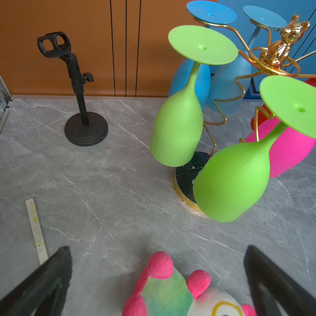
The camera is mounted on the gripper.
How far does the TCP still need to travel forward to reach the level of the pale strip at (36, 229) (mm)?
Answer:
Roughly 181 millimetres.
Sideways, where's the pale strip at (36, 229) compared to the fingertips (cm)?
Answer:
From here, 22.7 centimetres to the left.
